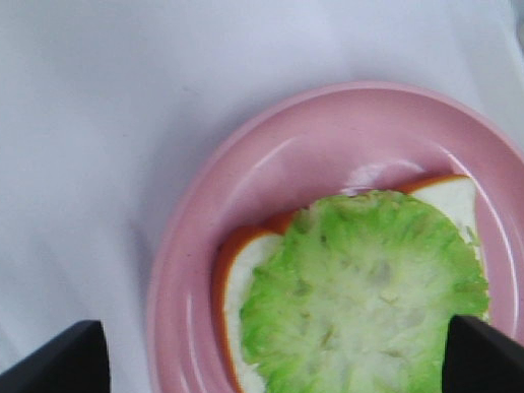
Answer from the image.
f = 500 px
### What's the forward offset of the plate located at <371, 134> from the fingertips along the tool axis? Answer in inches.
About 5.3 in

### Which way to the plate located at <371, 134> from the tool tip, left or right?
Right

